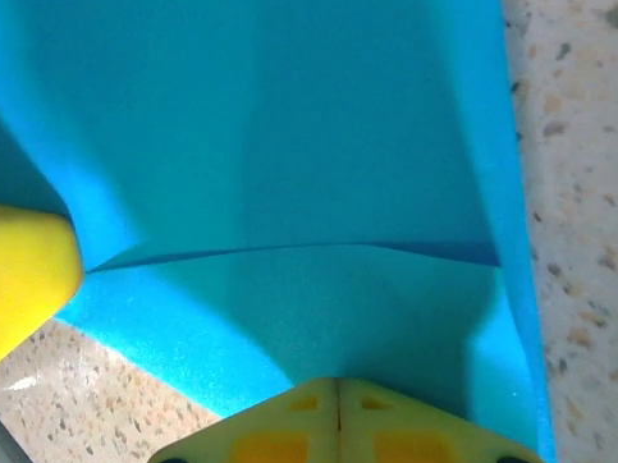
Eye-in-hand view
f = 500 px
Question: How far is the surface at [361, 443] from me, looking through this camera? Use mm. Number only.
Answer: 69

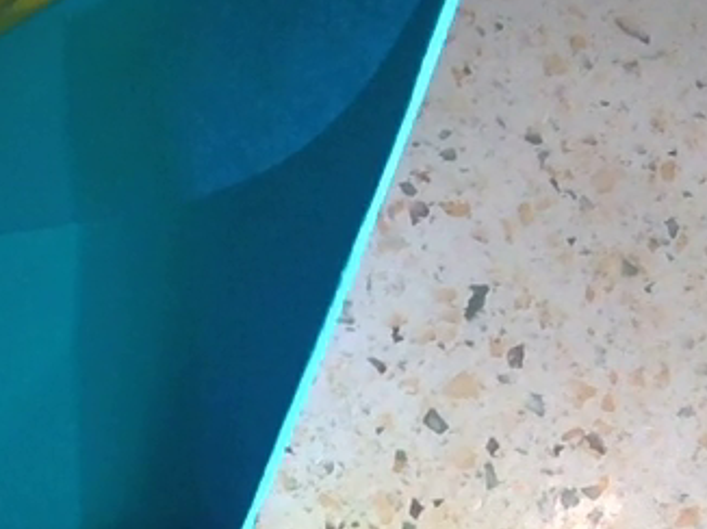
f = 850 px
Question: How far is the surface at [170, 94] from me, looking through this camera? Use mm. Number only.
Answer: 107

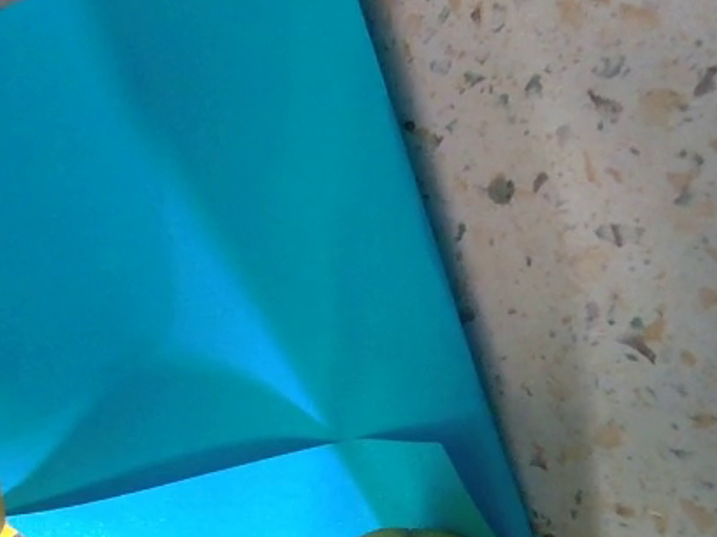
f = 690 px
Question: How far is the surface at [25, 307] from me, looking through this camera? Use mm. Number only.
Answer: 143

